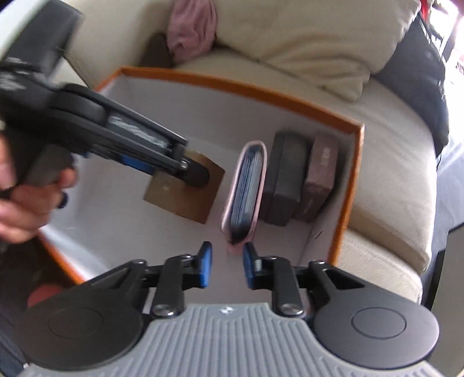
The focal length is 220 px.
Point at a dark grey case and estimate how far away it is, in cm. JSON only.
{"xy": [284, 180], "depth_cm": 18.0}
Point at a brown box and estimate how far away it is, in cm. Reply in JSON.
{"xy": [319, 180], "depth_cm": 16.6}
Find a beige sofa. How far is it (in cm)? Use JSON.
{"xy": [391, 162], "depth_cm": 26.9}
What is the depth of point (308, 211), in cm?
20.4
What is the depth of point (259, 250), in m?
0.234
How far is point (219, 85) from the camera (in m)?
0.197
